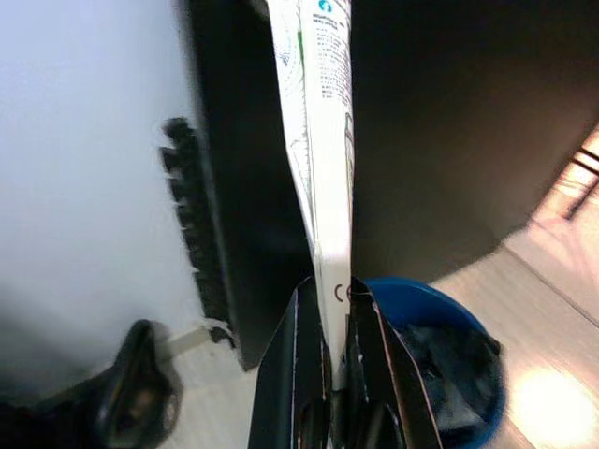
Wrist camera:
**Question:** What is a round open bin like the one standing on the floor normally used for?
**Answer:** It is normally used for collecting rubbish.

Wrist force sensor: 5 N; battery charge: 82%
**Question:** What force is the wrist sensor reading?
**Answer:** The wrist force sensor reads 5 N.

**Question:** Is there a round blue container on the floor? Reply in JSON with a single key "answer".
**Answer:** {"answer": "yes"}

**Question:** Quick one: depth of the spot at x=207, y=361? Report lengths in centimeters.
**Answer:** Looks like 85.6 cm.

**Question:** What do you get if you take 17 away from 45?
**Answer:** It's 28.

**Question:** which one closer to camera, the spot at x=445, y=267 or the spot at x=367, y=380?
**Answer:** It's the spot at x=367, y=380.

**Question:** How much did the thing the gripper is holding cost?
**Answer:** I can't tell its price from a photo.

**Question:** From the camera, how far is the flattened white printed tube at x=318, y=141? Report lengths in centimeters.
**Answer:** I'd say 8.3 cm.

